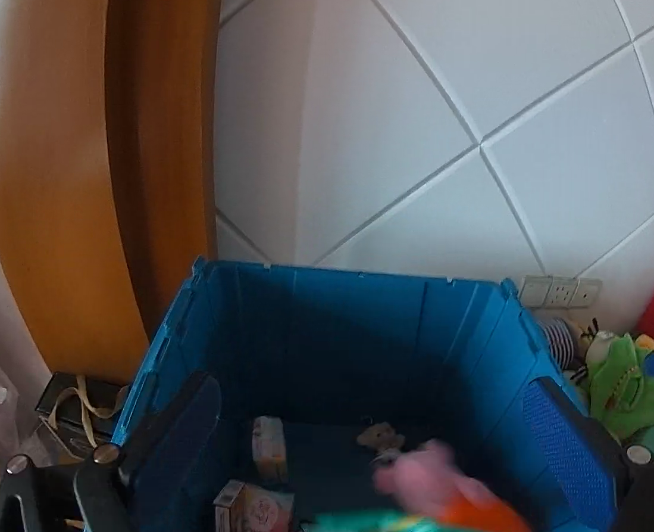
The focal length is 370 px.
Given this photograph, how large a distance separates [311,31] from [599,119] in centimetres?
41.4

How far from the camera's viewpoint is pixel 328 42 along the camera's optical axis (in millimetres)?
371

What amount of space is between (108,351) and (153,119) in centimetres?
37.8

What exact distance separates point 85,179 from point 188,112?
168 millimetres

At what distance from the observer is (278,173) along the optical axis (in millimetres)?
452

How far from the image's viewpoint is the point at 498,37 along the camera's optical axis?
0.352 meters

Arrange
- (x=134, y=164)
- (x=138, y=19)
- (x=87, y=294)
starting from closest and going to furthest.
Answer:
(x=138, y=19) → (x=134, y=164) → (x=87, y=294)

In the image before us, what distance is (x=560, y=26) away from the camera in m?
0.330

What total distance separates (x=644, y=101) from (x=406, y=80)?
0.391m

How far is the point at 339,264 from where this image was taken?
0.514 meters

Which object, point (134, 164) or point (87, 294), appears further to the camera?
point (87, 294)

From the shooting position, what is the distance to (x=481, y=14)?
33.8 centimetres

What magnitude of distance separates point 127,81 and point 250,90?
0.512 feet

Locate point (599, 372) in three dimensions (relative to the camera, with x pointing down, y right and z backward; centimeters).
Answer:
(16.0, 40.0, -41.6)

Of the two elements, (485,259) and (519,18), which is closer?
(519,18)

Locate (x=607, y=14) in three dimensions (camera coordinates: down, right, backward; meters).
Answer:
(-0.362, 0.378, -0.305)

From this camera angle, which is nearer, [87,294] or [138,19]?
[138,19]

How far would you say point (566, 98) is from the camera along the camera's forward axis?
38.0cm

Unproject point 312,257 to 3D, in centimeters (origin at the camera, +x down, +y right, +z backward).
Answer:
(-1.2, -2.0, -51.0)

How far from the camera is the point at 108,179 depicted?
40.1 cm

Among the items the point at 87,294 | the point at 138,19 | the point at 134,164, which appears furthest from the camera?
the point at 87,294

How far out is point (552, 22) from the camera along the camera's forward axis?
32.9 centimetres

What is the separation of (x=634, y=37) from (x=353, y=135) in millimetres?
464
